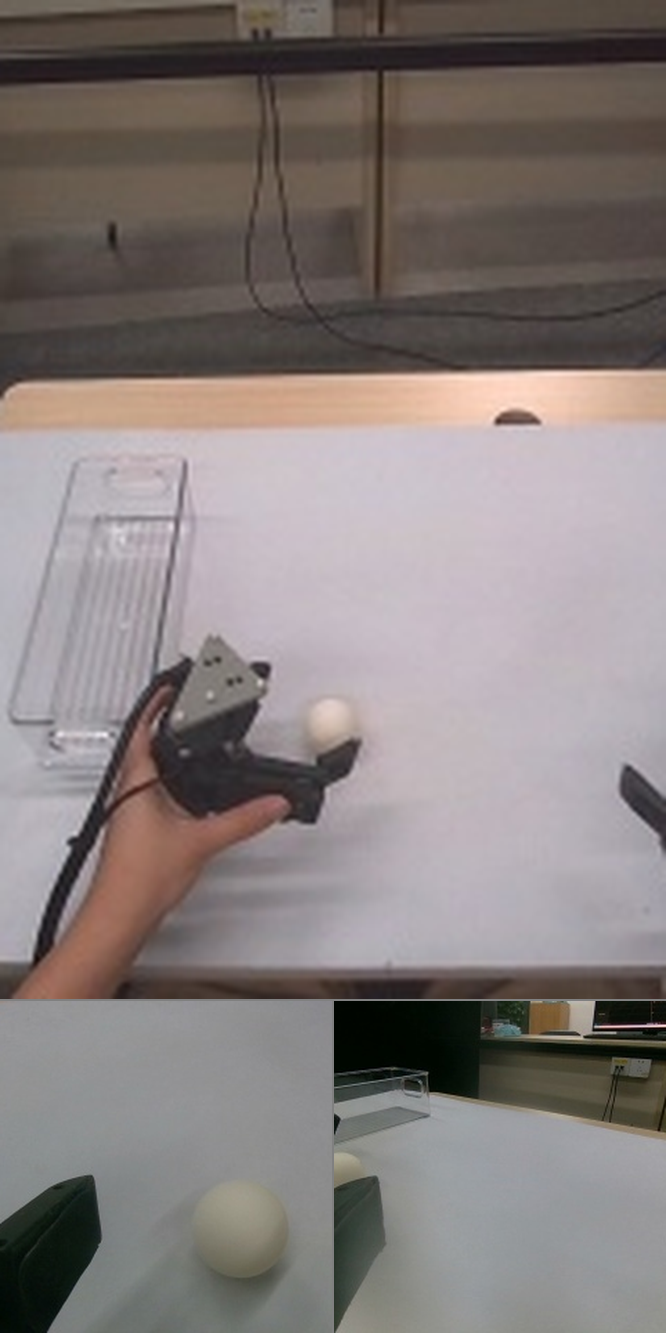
The camera sees the ball at x=242, y=1229 at a depth of 108 millimetres.
The depth of pixel x=35, y=1293 is 62 millimetres.
Of the two, pixel x=303, y=1274 and pixel x=267, y=1228, the farther is pixel x=303, y=1274.
From where the picture was taken, pixel x=121, y=1195 is about 164 millimetres away.
The scene depth at pixel x=39, y=1165 is 178 millimetres.
The distance from the camera to pixel x=285, y=1154 is 184 millimetres.
